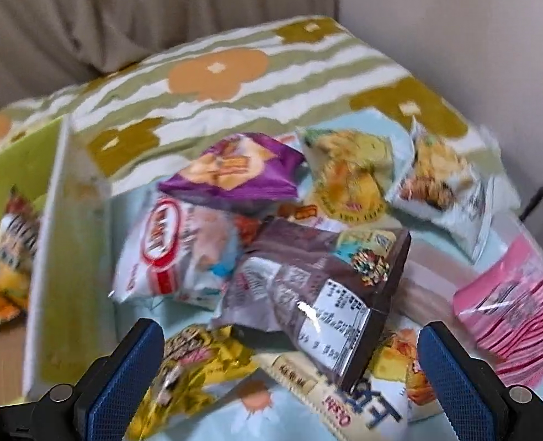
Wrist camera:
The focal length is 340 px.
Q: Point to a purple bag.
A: (238, 170)
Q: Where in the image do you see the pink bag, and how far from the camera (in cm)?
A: (519, 307), 18.7 cm
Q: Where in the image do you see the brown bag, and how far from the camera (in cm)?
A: (320, 291), 18.3 cm
